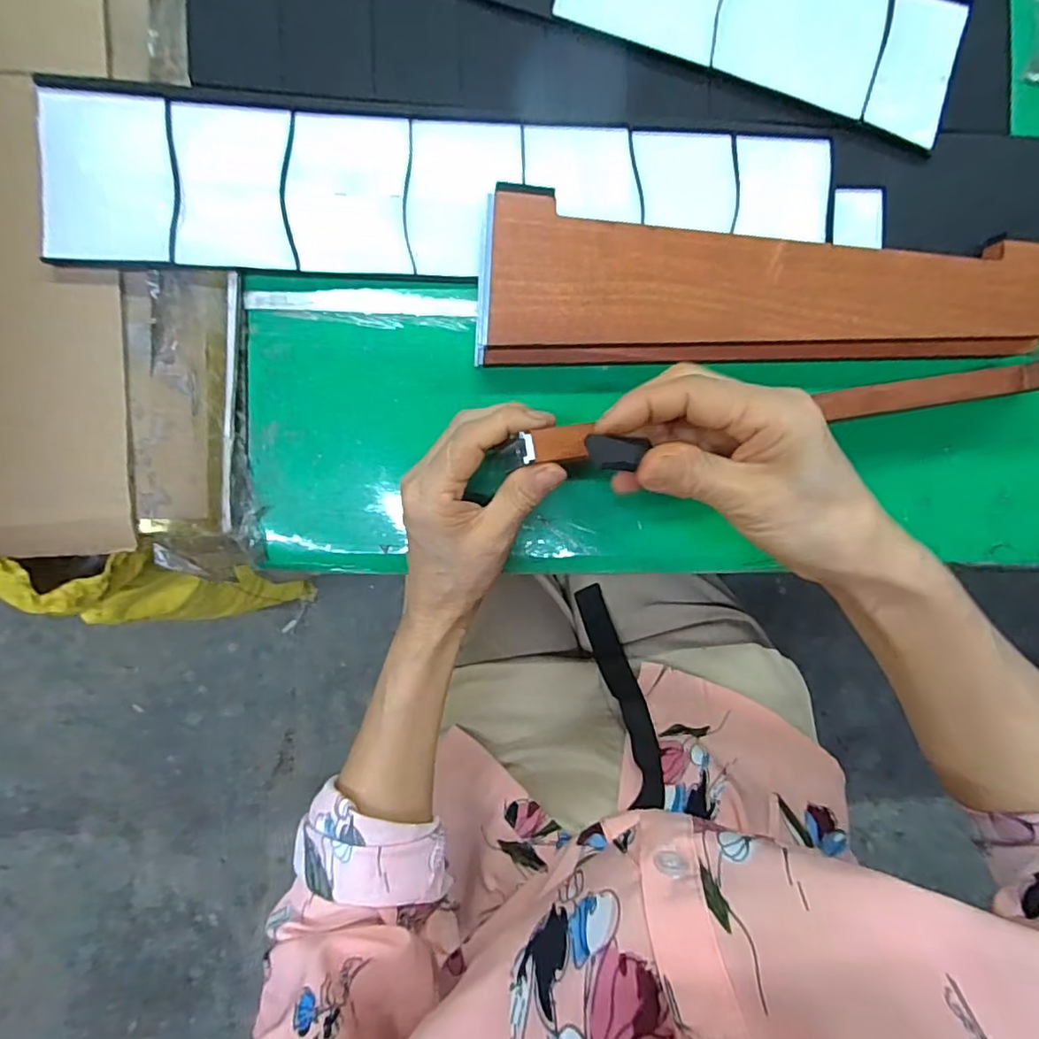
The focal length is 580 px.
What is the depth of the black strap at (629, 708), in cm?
43.5
